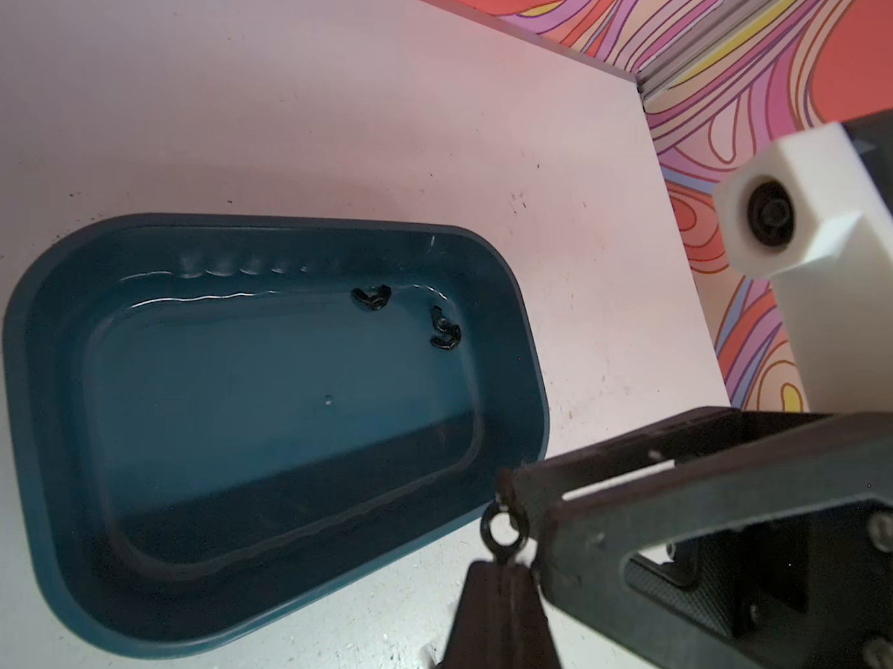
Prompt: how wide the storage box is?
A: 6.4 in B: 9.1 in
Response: A

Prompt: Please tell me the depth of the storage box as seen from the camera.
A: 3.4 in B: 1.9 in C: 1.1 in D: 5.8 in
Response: D

